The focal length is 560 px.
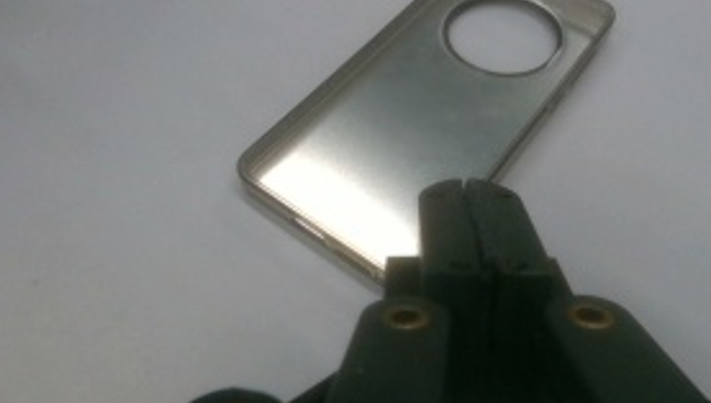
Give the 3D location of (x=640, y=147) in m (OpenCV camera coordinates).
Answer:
(0.109, -0.021, 0.203)

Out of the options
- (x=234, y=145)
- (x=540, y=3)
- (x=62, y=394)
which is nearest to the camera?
(x=62, y=394)

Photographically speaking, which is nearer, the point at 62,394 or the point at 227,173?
the point at 62,394

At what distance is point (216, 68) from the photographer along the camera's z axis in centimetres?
23.7

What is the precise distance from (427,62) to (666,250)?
11.8cm

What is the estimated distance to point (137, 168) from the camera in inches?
8.32

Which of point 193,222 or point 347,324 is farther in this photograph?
point 193,222

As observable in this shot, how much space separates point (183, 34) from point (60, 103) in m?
0.057

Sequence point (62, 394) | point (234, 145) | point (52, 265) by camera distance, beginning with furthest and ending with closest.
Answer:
point (234, 145) → point (52, 265) → point (62, 394)

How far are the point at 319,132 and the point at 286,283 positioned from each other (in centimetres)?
6.2

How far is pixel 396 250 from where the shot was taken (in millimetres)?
186

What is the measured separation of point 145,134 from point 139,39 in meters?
0.055

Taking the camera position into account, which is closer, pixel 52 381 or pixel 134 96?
pixel 52 381

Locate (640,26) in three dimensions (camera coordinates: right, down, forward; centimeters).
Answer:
(13.0, -8.0, 23.9)

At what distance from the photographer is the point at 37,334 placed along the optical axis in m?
0.179

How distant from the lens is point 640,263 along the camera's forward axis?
0.178m

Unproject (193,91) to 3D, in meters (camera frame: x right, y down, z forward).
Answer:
(-0.064, -0.045, 0.231)

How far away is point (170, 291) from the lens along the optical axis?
184mm

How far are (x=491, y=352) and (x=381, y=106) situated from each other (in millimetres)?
160

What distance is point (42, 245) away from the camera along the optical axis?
19.6cm

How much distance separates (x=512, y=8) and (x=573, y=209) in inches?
4.30

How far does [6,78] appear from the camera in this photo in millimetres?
239

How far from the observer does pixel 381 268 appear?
0.598 feet
